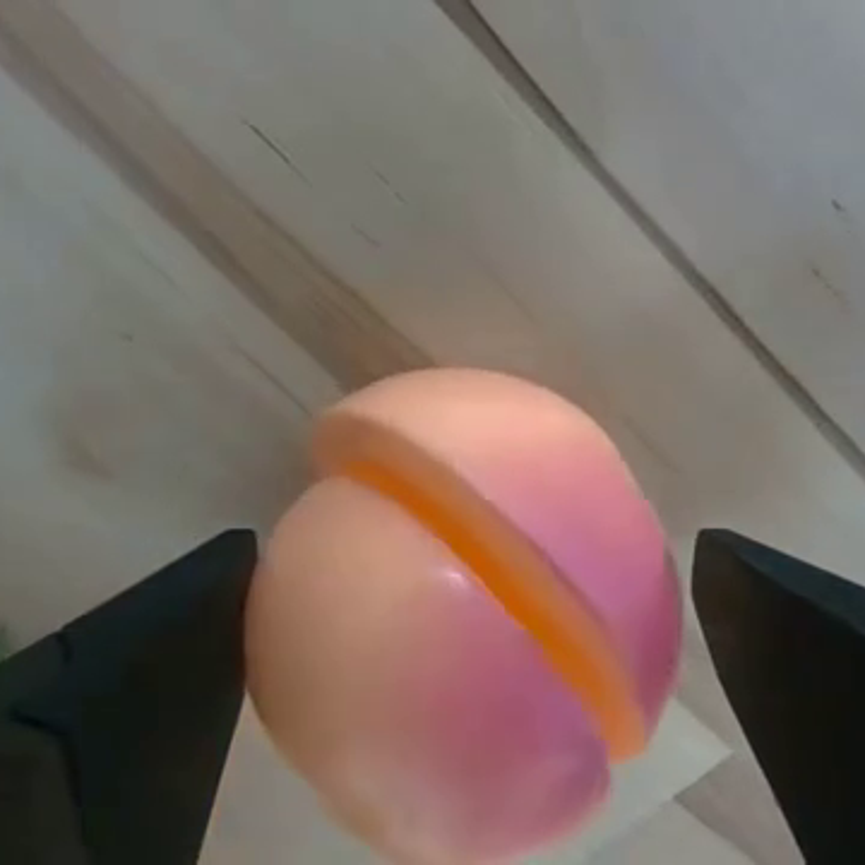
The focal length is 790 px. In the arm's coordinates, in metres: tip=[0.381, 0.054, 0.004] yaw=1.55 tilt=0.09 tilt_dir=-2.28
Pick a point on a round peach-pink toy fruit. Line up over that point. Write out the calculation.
Round peach-pink toy fruit: at (464, 611)
Spot straight below the gripper: (501, 562)
Gap right in the picture ≈ -0.005 m
Gap up in the picture ≈ 0.006 m (measured parallel to the ground, though from here the point appears below the landing spot)
Picture right, in the arm's axes = (cos(yaw), sin(yaw)) = (cos(1.55), sin(1.55)) = (0.021, 1.000)
Picture up, in the arm's axes = (-sin(yaw), cos(yaw)) = (-1.000, 0.021)
Move = gap right × picture right + gap up × picture up = -0.005 × (0.021, 1.000) + 0.006 × (-1.000, 0.021) = (-0.006, -0.005) m
Target = tip + move = (0.381, 0.054) + (-0.006, -0.005) = (0.375, 0.049) m
Length of the move = √((-0.006)² + (-0.005)²) = 0.008 m
Lined up to begin with (within 0.02 m)? 0.008 < 0.02, so yes
